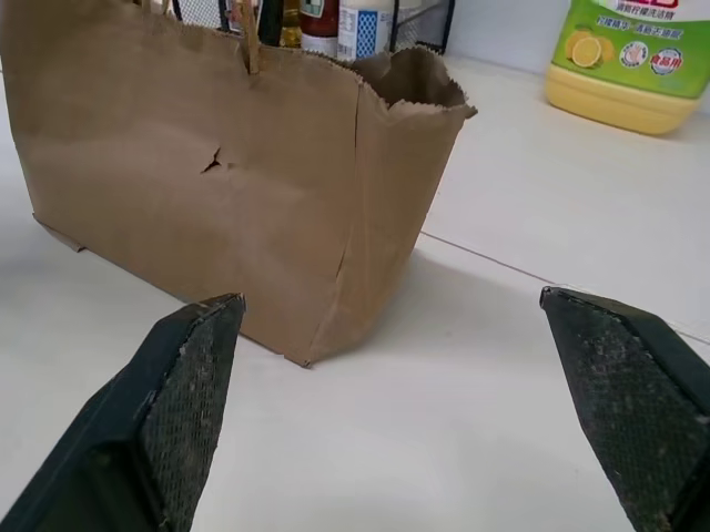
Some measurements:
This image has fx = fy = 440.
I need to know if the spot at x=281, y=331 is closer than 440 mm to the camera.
Yes
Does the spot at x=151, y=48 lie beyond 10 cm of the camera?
Yes
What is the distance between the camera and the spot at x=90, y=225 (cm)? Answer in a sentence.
In this image, the depth of the spot at x=90, y=225 is roughly 24.9 cm.
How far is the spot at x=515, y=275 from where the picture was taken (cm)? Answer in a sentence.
The z-distance from the camera to the spot at x=515, y=275 is 26.7 cm.
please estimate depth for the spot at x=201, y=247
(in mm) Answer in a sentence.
From where the picture was taken, the spot at x=201, y=247 is about 215 mm away.
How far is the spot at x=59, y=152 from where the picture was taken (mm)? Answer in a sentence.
The estimated depth of the spot at x=59, y=152 from the camera is 236 mm.
